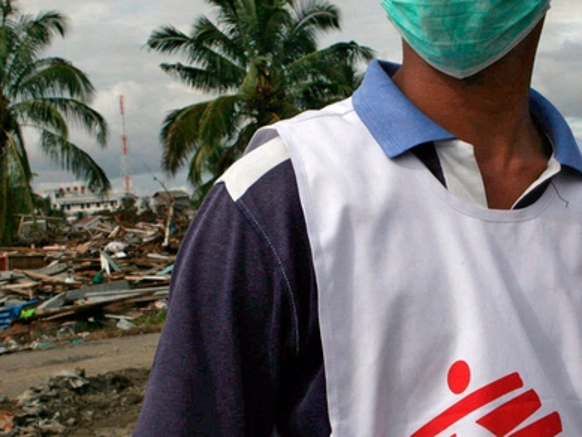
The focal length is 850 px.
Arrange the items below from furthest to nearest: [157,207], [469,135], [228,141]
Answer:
[157,207] → [228,141] → [469,135]

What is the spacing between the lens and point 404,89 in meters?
1.33

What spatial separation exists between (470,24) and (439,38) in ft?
0.18

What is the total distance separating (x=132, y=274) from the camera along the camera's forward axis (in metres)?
18.1

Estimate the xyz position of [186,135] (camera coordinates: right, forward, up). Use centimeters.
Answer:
(-221, 1901, 182)

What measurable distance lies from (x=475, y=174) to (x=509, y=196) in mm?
97

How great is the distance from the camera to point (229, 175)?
1.06 meters

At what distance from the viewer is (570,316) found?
1.12 m

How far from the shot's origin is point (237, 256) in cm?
99

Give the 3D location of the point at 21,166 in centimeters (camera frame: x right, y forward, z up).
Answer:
(-698, 2375, 138)

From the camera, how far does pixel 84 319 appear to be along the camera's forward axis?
1469cm

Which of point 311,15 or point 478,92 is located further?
point 311,15

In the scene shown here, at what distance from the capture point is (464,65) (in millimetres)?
1285

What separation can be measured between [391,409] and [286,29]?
1921 cm

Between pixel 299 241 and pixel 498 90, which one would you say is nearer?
pixel 299 241

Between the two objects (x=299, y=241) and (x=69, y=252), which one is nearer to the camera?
(x=299, y=241)

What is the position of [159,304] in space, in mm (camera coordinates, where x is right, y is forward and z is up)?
(-2253, 15488, -1507)

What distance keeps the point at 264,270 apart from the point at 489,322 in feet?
0.94

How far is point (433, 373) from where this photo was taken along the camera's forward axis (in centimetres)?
103

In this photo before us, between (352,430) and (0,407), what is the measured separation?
8143 millimetres

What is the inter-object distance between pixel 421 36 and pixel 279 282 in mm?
513

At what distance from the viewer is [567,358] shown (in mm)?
1109

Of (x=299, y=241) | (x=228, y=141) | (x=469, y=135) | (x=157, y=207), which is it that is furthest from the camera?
(x=157, y=207)
